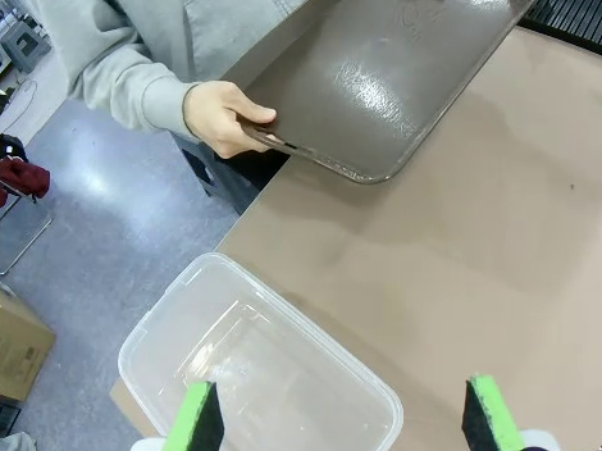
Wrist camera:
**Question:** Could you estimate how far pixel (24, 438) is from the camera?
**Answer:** approximately 1.58 m

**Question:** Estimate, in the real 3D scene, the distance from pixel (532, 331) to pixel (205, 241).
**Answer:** approximately 1.47 m

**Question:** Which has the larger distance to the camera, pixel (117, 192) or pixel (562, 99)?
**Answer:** pixel (117, 192)

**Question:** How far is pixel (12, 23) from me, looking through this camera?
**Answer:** approximately 3.33 m

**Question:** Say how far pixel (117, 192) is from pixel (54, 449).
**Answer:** approximately 1.21 m

